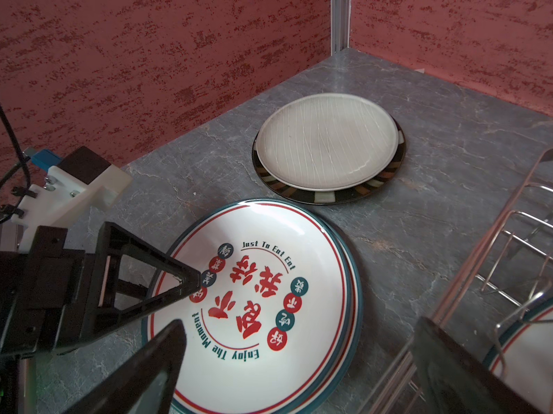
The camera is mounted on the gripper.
compared to the rack seen at column 545, row 235, is the off-white plate seen at column 540, row 347 closer to or farther from the camera? Closer.
If someone slid the off-white plate seen at column 540, row 347 over to the rack seen at column 545, row 235, would it travel up or down in the frame? Up.
Should the robot shift its gripper right or left to make more space between the gripper and the off-white plate seen at column 540, row 347? Left.
